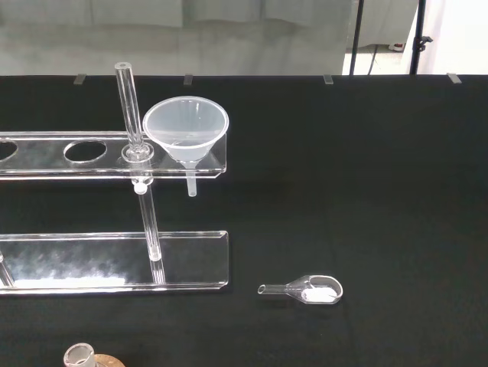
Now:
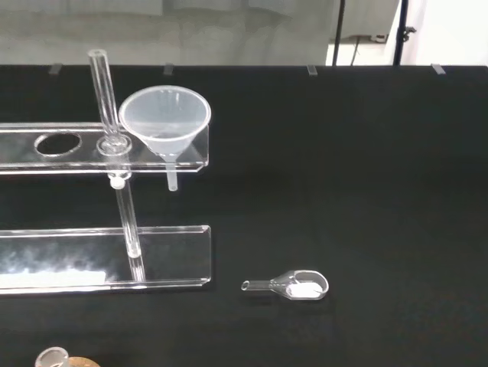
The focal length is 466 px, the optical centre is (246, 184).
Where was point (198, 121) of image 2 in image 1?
[217, 130]
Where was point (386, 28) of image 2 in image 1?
[404, 37]
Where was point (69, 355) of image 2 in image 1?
[95, 352]
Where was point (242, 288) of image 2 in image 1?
[259, 292]
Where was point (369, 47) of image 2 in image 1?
[386, 56]
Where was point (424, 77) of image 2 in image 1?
[440, 87]
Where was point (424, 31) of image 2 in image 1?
[441, 41]
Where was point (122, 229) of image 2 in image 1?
[143, 233]
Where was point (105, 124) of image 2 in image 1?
[129, 132]
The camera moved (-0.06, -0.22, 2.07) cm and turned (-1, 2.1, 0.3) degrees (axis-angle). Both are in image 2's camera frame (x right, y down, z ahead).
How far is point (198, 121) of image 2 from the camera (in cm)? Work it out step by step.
Match in image 1: (217, 130)
Lens distortion: small
Without the rotation = (217, 130) rotated by (1, -2.1, -0.3) degrees = (199, 122)
Disparity in x = 199 - 198 = 1 px, too small to triangulate
Estimated depth ~ 48.8 cm
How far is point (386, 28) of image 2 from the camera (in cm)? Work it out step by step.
Match in image 1: (404, 37)
Lens distortion: small
Without the rotation = (404, 37) rotated by (1, -2.1, -0.3) degrees = (385, 29)
Disparity in x = 385 - 386 = -1 px, too small to triangulate
Estimated depth ~ 254.2 cm
